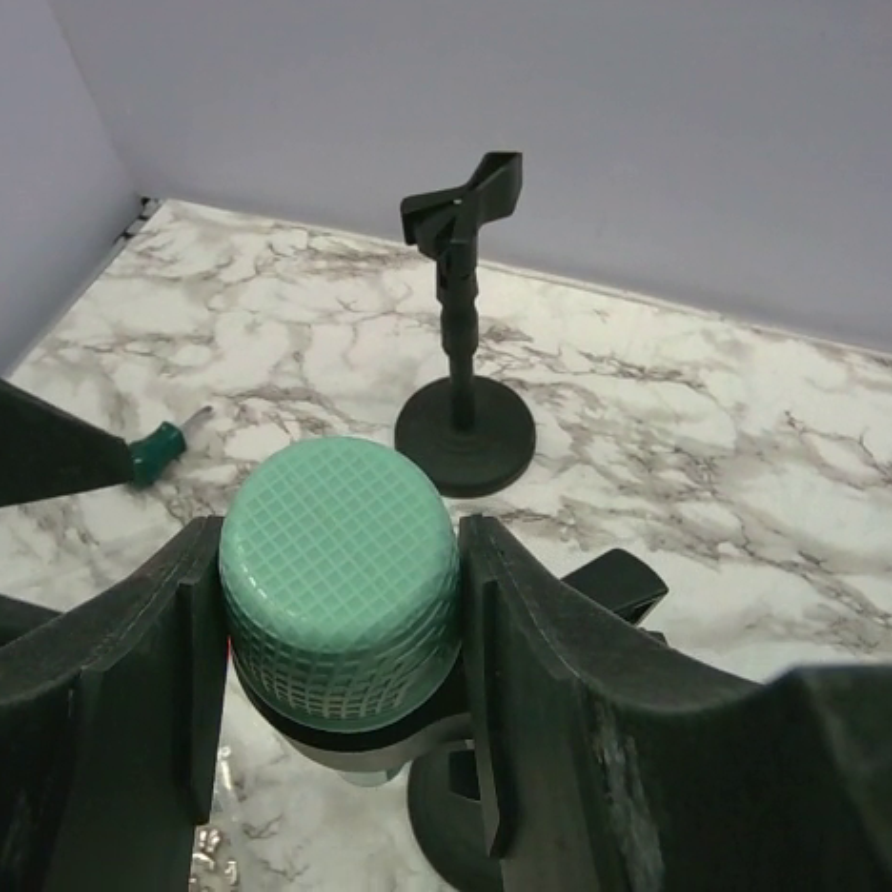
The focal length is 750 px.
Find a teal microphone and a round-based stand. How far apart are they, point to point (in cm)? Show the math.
Teal microphone: at (340, 559), depth ≈ 11.2 cm
Round-based stand: at (479, 462), depth ≈ 56.0 cm
Offset across the image ≈ 8.0 cm
Depth offset = 56.0 − 11.2 = 44.8 cm
Straight-line distance = √(offset across the image² + depth offset²) = √(8.0² + 44.8²) = 45.5 cm
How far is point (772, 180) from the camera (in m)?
0.535
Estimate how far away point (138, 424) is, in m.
0.640
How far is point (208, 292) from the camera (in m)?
0.724
